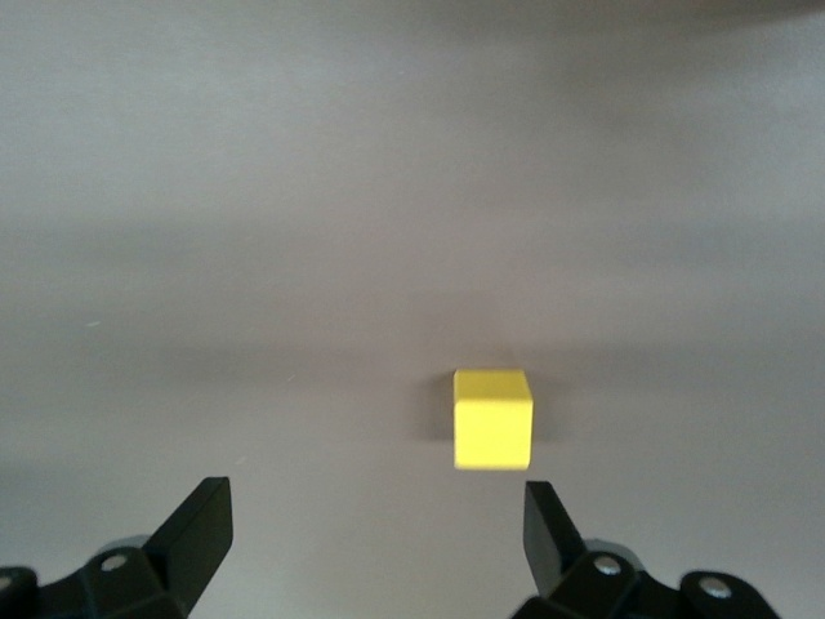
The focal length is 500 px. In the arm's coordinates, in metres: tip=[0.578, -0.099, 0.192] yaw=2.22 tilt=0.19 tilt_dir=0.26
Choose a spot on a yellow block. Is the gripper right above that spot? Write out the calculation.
Yellow block: pixel (491, 399)
Spot straight below the gripper: (416, 316)
Error right in the picture ≈ 0.050 m
Error up in the picture ≈ -0.042 m
Picture right, in the arm's axes = (cos(yaw), sin(yaw)) = (cos(2.22), sin(2.22)) = (-0.605, 0.797)
Picture up, in the arm's axes = (-sin(yaw), cos(yaw)) = (-0.797, -0.605)
Move = error right × picture right + error up × picture up = 0.050 × (-0.605, 0.797) + (-0.042) × (-0.797, -0.605) = (0.003, 0.065) m
New position = tip + move = (0.578, -0.099) + (0.003, 0.065) = (0.581, -0.034) m
Length of the move = √(0.003² + 0.065²) = 0.065 m
Lined up (within 0.02 m)? 0.065 ≥ 0.02, so no
